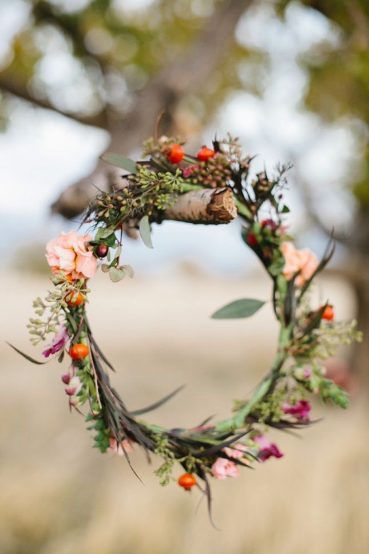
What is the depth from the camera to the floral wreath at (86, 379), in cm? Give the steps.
Opposite edges: (107, 158), (311, 406)
True size across the view ≈ 24.1 cm
Size in the image = √((311 − 107)² + (406 − 158)²) = 321 px
Focal length ≈ 1410 px
Depth = focal length × true size / size in the image = 1410 × 24.1 / 321 = 105.9 cm
